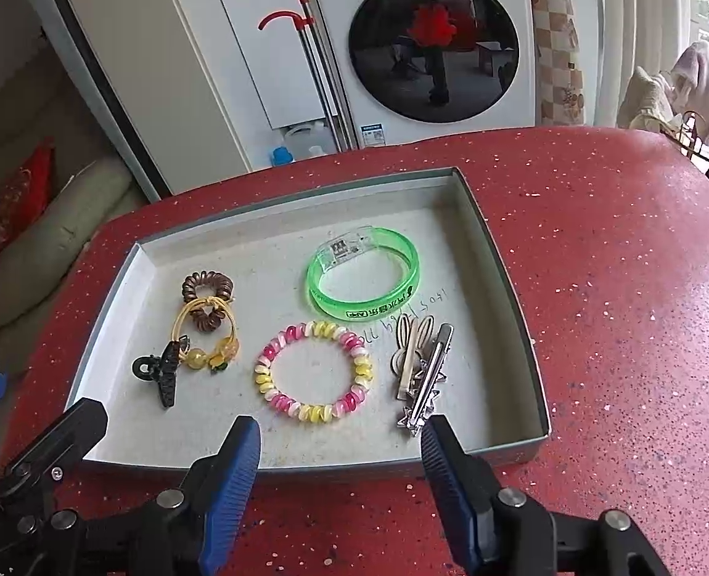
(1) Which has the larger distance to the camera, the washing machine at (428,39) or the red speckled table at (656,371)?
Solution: the washing machine
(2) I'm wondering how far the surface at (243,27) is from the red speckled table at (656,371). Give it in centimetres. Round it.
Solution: 123 centimetres
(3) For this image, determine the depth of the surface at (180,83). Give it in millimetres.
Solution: 756 millimetres
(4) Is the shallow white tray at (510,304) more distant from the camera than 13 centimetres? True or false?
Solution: true
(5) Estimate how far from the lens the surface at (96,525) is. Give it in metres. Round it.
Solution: 0.06 metres
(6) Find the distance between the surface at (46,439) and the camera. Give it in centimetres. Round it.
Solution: 9 centimetres
